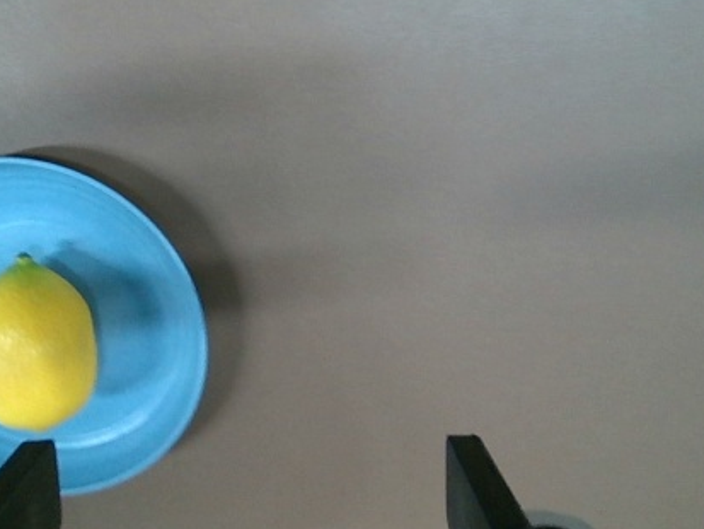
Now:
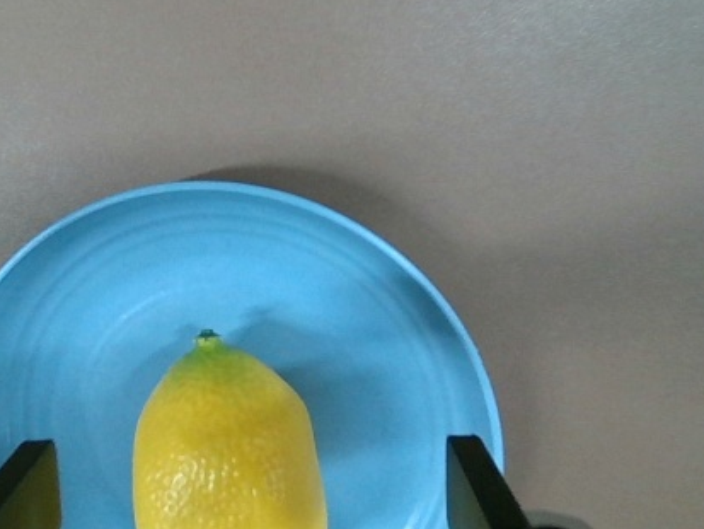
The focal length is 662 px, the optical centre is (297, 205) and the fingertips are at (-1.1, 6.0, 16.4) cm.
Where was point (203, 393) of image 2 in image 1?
[10, 291]
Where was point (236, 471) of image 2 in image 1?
[23, 339]
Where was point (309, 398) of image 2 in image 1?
[96, 298]
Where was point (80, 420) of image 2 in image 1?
out of view
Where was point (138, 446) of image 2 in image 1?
out of view
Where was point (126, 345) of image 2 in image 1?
out of view
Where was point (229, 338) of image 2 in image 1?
[46, 258]
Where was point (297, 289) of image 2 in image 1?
[91, 230]
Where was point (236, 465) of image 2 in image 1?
[24, 335]
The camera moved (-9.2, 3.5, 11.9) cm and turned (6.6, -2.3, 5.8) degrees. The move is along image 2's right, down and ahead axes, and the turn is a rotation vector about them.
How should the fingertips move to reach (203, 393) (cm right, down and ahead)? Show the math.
In image 1: (10, 291)
Lens distortion: small
With the camera's turn undone = (10, 291) rotated by (-6.6, 2.3, -5.8) degrees = (49, 396)
Disparity in x = 49 - 203 = -154 px
Pixels from centre = 49 - 297 = -248 px
Depth = (focal length * move right - pixels from centre * move ahead) / disparity = (662 * (-9.2) - (-248) * 11.9) / (-154) = (-6090.4 - (-2951.2)) / (-154) = -3139.2 / (-154) = 20.4 cm
Right of the camera = (x - centre x) * depth / focal length = (203 - 297) * 20.4 / 662 = -2.9 cm
Down from the camera = (y - centre y) * depth / focal length = (393 - 205) * 20.4 / 662 = 5.8 cm
From the fingertips = (right, down, depth) - fingertips = (-2.9, 5.8, 20.4) - (-1.1, 6.0, 16.4) = (-1.8, -0.2, 4.0) cm
Between the fingers? no
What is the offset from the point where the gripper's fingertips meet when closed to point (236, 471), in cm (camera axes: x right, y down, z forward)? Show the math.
In image 1: (23, 339)
Lens distortion: small
With the camera's turn undone = (23, 339) rotated by (-6.6, 2.3, -5.8) degrees = (64, 444)
Disparity in x = 64 - 236 = -172 px
Pixels from centre = 64 - 297 = -233 px
Depth = (focal length * move right - pixels from centre * move ahead) / disparity = (662 * (-9.2) - (-233) * 11.9) / (-172) = (-6090.4 - (-2772.7)) / (-172) = -3317.7 / (-172) = 19.3 cm
Right of the camera = (x - centre x) * depth / focal length = (236 - 297) * 19.3 / 662 = -1.8 cm
Down from the camera = (y - centre y) * depth / focal length = (471 - 205) * 19.3 / 662 = 7.8 cm
From the fingertips = (right, down, depth) - fingertips = (-1.8, 7.8, 19.3) - (-1.1, 6.0, 16.4) = (-0.7, 1.8, 2.9) cm
Between the fingers? no
